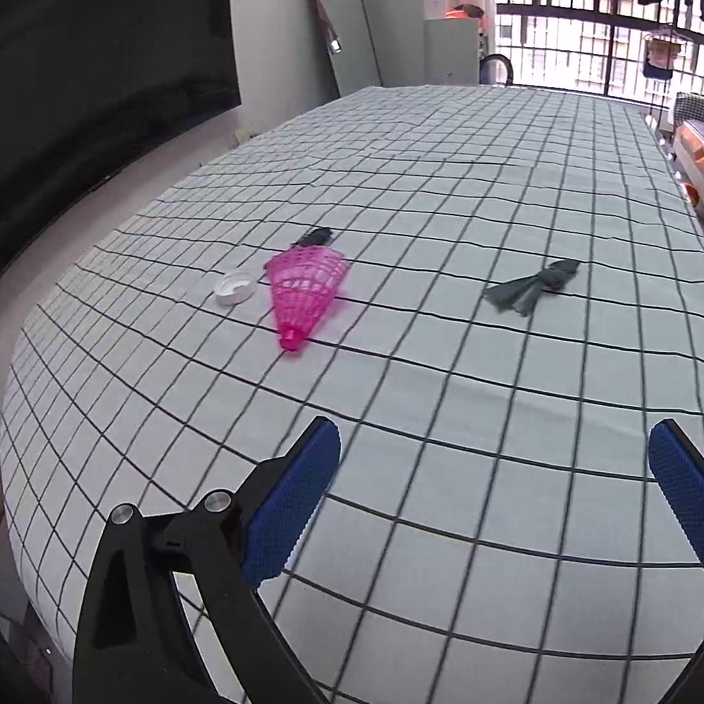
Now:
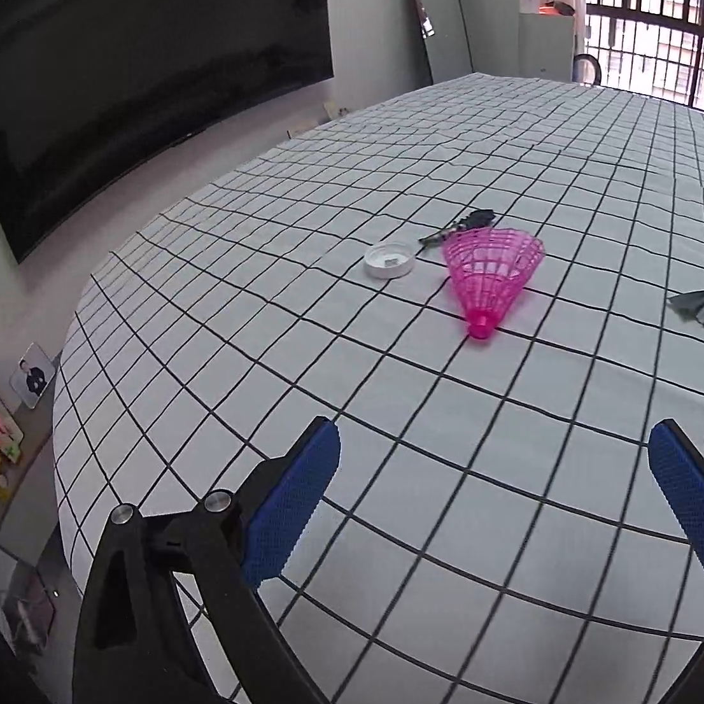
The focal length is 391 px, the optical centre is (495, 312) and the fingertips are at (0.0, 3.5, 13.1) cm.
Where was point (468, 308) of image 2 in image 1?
[280, 324]
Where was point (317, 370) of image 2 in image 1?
[172, 391]
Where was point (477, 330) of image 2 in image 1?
[286, 343]
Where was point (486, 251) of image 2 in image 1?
[293, 269]
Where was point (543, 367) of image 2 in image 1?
[342, 372]
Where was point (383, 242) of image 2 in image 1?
[235, 271]
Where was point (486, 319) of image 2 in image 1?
[293, 332]
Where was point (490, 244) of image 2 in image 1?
[297, 263]
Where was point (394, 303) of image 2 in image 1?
[235, 326]
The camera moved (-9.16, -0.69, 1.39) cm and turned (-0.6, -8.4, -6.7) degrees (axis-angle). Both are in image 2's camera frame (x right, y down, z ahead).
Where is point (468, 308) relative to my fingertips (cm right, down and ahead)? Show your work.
Same point in image 1: (280, 324)
Lens distortion: too large to triangulate
Depth by eye ≈ 23.7 cm
Right of the camera = (x - centre x) * depth / focal length = (468 - 495) * 23.7 / 391 = -1.6 cm
Down from the camera = (y - centre y) * depth / focal length = (308 - 312) * 23.7 / 391 = -0.2 cm
Offset = (right, down, depth) - fingertips = (-1.6, -0.2, 23.7) - (0.0, 3.5, 13.1) = (-1.6, -3.7, 10.6) cm
Would the fingertips close on that exact spot? no
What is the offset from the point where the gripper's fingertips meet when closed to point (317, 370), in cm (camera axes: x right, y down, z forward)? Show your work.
Same point in image 1: (172, 391)
Lens distortion: too large to triangulate
Depth by eye ≈ 22.0 cm
Right of the camera ≈ -10.9 cm
Down from the camera ≈ 3.5 cm
Offset = (right, down, depth) - fingertips = (-10.9, 3.5, 22.0) - (0.0, 3.5, 13.1) = (-10.9, 0.0, 8.9) cm
Would the fingertips close on that exact spot? no
